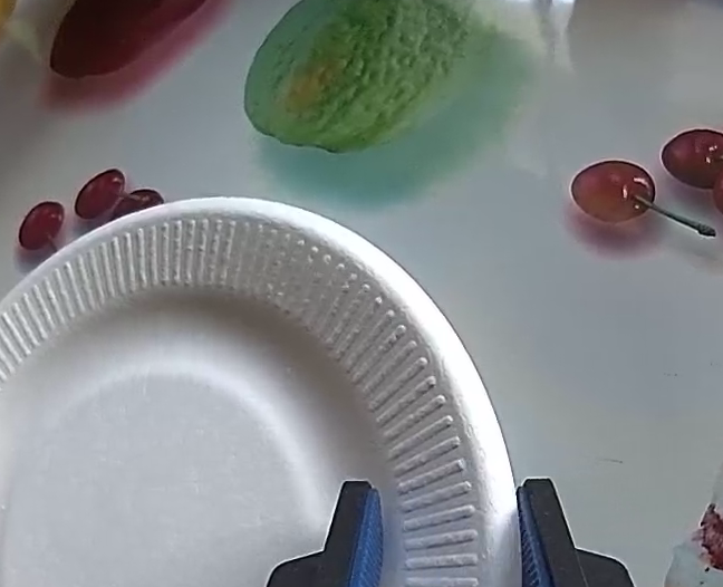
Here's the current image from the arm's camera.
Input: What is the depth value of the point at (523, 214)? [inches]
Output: 6.1in
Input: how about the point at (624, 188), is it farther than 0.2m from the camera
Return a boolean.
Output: False
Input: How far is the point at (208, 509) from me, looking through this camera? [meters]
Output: 0.143m
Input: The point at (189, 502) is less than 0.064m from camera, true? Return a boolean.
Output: False
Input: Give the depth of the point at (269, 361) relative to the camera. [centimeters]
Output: 15.0cm
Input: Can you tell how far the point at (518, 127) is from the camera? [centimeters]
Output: 16.6cm
